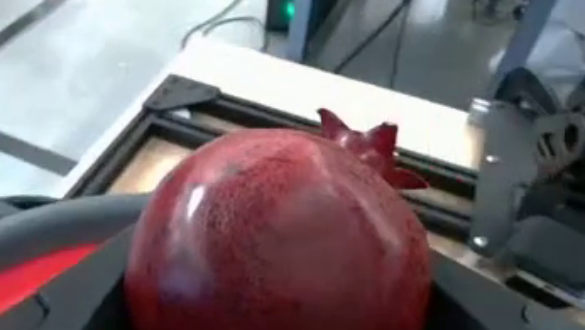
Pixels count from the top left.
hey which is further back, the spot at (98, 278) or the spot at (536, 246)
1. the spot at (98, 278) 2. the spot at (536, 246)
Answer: 2.
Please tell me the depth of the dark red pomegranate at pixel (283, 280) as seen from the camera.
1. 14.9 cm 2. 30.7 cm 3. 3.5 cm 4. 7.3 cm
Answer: 4.
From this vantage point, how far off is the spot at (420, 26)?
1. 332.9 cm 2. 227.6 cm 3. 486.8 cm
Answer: 2.
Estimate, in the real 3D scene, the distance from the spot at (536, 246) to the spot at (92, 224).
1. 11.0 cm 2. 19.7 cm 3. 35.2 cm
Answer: 2.
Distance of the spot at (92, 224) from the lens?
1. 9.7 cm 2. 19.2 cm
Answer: 2.
